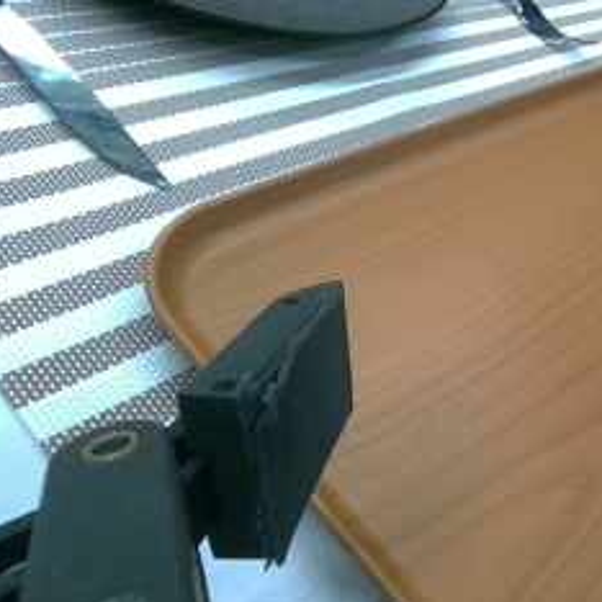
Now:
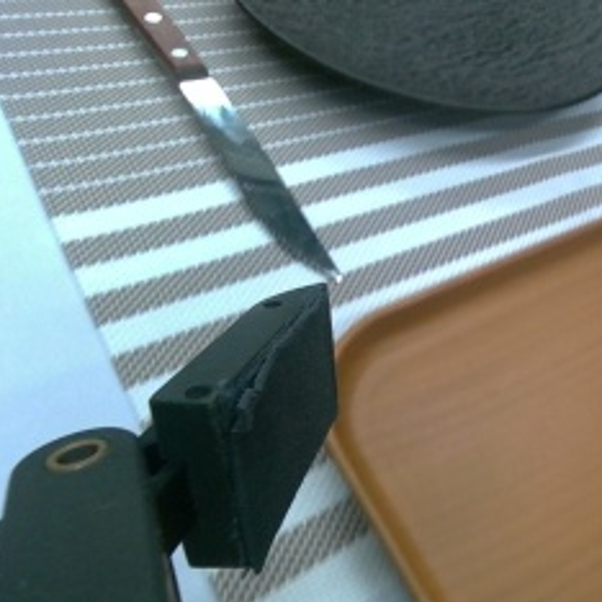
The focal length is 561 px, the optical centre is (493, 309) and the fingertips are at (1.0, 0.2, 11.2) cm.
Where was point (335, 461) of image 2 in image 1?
[174, 336]
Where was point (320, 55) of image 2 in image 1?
out of view
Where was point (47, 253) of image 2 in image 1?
out of view
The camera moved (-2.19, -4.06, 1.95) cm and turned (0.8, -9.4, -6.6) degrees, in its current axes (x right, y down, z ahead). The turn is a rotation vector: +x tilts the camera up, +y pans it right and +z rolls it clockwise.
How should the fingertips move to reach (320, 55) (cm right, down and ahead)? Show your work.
Match in image 1: out of view, so can't triangulate
Depth by eye ≈ 22.7 cm
Right of the camera ≈ -7.1 cm
Down from the camera ≈ -10.4 cm
From the fingertips = (right, down, depth) - fingertips = (-7.1, -10.4, 22.7) - (1.0, 0.2, 11.2) = (-8.1, -10.6, 11.5) cm
Would the fingertips close on that exact spot? no
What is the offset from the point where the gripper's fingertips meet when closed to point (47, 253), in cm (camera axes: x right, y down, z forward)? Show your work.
Match in image 1: out of view, so can't triangulate
Depth by eye ≈ 17.1 cm
Right of the camera ≈ -13.8 cm
Down from the camera ≈ -1.7 cm
From the fingertips = (right, down, depth) - fingertips = (-13.8, -1.7, 17.1) - (1.0, 0.2, 11.2) = (-14.8, -1.9, 5.9) cm
Would the fingertips close on that exact spot? no
